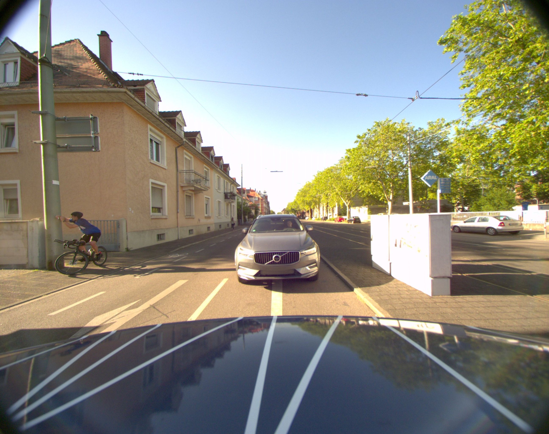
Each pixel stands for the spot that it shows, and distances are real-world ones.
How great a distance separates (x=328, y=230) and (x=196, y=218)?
1316cm

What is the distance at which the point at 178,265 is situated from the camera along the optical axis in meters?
7.28

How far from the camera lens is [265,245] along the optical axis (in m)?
4.40

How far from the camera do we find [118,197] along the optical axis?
9222 mm

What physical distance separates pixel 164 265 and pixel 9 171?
9582 millimetres

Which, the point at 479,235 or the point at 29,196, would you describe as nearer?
the point at 29,196

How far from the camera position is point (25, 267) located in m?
5.79

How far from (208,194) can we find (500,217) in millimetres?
24408

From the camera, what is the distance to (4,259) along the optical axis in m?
5.81

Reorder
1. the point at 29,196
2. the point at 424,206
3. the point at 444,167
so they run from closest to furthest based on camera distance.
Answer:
the point at 29,196
the point at 444,167
the point at 424,206

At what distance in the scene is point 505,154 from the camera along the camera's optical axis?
1294 centimetres

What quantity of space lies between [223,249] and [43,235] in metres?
6.37

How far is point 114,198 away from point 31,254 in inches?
158

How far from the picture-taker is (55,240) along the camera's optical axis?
5.90 meters

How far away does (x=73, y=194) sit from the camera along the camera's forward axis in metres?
9.21

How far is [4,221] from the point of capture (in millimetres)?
9171

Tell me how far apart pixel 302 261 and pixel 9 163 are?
1469 centimetres

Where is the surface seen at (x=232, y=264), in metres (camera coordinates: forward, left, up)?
(4.14, 0.92, -0.97)

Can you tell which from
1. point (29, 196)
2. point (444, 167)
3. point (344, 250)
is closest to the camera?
point (344, 250)

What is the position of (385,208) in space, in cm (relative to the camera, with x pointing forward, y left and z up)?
(4360, -2479, 249)

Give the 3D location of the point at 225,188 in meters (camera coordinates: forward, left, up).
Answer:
(26.89, 6.98, 4.31)

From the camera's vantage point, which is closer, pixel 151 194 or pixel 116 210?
pixel 116 210
